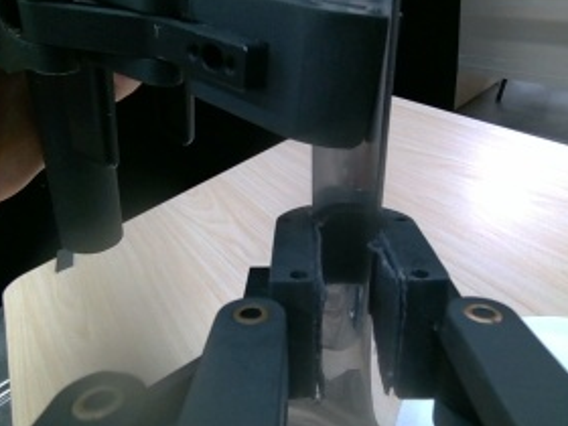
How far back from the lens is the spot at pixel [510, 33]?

~156.0 centimeters

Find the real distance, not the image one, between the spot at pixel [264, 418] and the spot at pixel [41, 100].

~15.5 centimeters

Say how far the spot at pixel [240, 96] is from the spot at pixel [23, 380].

~41.4 centimeters

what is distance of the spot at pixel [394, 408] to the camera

~29.1 centimeters

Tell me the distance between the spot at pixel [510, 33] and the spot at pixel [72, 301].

~168.1 centimeters

